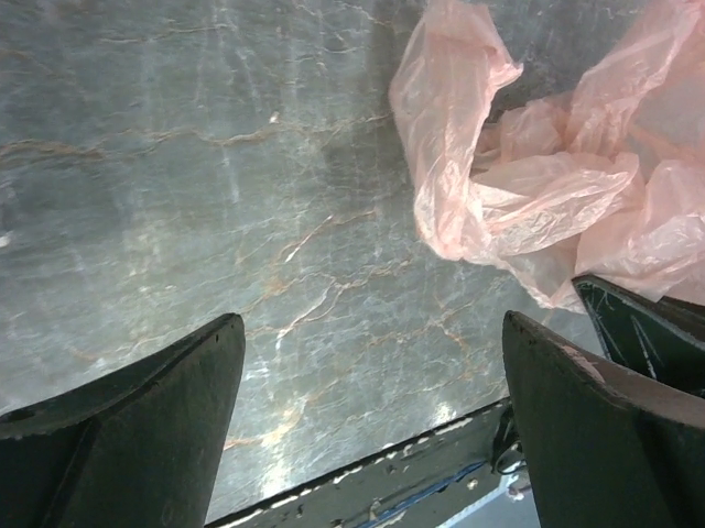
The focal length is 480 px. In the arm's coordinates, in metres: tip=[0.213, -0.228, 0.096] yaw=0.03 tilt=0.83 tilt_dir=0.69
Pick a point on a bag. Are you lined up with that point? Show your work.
Bag: pixel (649, 182)
Where the gripper would land if lowered straight down: (243, 249)
Gap right in the picture ≈ 0.182 m
Gap up in the picture ≈ 0.018 m
Picture right, in the arm's axes = (cos(yaw), sin(yaw)) = (cos(0.03), sin(0.03)) = (1.000, 0.030)
Picture up, in the arm's axes = (-sin(yaw), cos(yaw)) = (-0.030, 1.000)
Move = gap right × picture right + gap up × picture up = 0.182 × (1.000, 0.030) + 0.018 × (-0.030, 1.000) = (0.181, 0.023) m
Goal = tip + move = (0.213, -0.228) + (0.181, 0.023) = (0.394, -0.205) m
Length of the move = √(0.181² + 0.023²) = 0.182 m
Lined up (within 0.02 m)? 0.182 ≥ 0.02, so no
